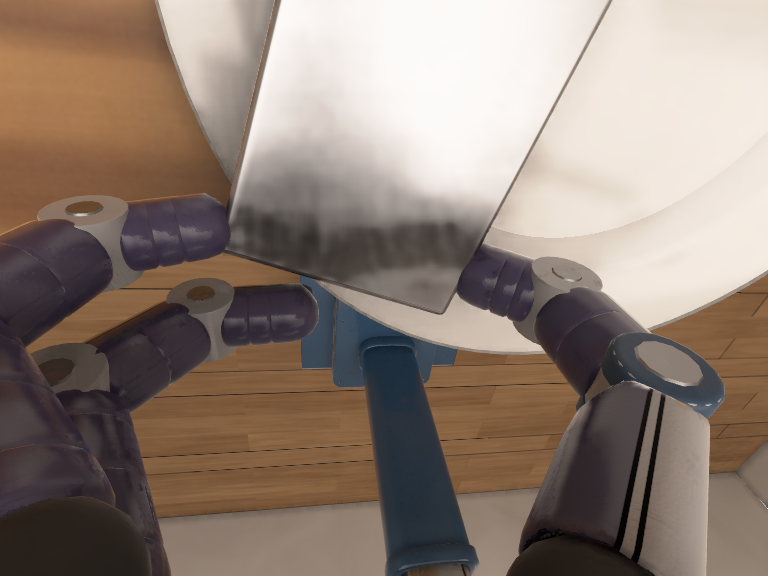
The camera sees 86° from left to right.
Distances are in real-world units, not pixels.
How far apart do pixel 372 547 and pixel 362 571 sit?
119mm

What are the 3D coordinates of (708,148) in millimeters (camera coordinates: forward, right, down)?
(151, 120, -52)

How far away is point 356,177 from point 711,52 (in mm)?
127

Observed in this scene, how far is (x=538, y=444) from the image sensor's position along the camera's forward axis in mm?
2173

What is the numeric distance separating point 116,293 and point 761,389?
3.02 metres

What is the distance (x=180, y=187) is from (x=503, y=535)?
2565 millimetres

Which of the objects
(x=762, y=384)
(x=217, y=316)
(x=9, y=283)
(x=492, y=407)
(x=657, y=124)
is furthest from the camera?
(x=762, y=384)

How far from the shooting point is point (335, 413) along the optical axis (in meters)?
1.81

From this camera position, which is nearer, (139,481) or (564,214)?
(139,481)

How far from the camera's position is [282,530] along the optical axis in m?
2.10

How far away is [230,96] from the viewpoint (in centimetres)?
11.0

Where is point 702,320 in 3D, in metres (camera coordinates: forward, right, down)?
(1.783, 1.389, 0.142)

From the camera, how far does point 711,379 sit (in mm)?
78

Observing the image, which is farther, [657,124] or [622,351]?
[657,124]

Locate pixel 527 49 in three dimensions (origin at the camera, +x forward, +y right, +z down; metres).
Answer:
(0.089, 0.031, -0.052)

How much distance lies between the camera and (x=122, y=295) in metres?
1.33

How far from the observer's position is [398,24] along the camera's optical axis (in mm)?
84

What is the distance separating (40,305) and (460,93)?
0.09 meters

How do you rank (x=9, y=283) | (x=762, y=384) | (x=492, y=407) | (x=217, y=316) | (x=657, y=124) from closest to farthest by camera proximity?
(x=9, y=283) → (x=217, y=316) → (x=657, y=124) → (x=492, y=407) → (x=762, y=384)

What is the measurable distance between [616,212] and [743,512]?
3.36 metres

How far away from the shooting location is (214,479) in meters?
1.97

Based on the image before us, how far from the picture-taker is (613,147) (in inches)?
5.76

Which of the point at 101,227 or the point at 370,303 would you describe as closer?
the point at 101,227
